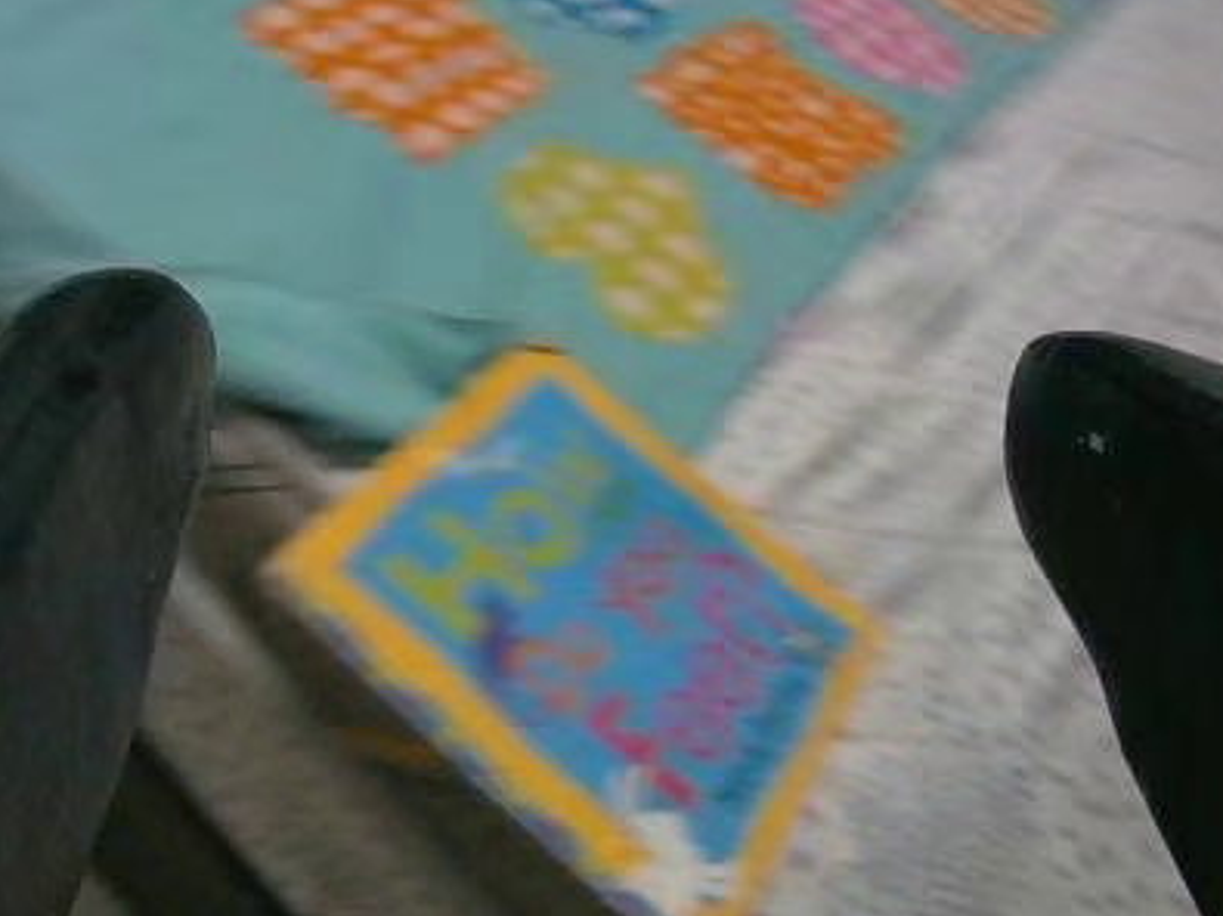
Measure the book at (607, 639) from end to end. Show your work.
Real span ≈ 18.5 cm
Endpoints: (399, 447), (797, 815)
Apparent span = √((797 - 399)² + (815 - 447)²) = 542 px
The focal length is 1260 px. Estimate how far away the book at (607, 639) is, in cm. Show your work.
Distance = focal length · real span / apparent span = 1260 · 18.5 / 542 = 43.0 cm
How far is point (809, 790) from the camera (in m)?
0.438
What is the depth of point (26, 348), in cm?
8.1
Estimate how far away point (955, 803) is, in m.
0.455
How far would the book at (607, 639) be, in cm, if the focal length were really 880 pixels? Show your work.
Distance = focal length · real span / apparent span = 880 · 18.5 / 542 = 30.0 cm
